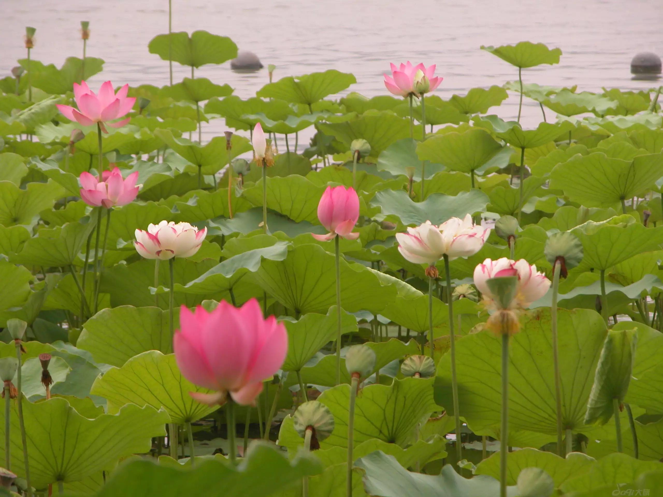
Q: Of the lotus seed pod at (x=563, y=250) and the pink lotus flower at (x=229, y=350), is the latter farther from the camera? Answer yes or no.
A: no
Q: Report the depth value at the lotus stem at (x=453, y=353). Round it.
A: 256 centimetres
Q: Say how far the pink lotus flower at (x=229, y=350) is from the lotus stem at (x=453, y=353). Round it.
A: 89 centimetres
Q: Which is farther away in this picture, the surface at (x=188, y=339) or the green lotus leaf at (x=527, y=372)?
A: the green lotus leaf at (x=527, y=372)
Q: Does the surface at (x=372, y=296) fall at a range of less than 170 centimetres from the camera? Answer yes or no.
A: no
